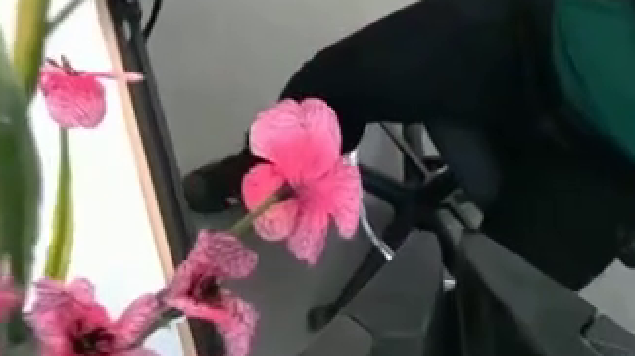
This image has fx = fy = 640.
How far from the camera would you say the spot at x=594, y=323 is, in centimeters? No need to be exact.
7 centimeters
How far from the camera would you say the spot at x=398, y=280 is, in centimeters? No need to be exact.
8 centimeters
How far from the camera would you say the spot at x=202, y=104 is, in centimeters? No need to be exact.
158 centimeters
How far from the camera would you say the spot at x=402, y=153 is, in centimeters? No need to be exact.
151 centimeters
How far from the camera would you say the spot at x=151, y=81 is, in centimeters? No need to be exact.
51 centimeters
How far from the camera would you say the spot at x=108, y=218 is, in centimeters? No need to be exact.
46 centimeters
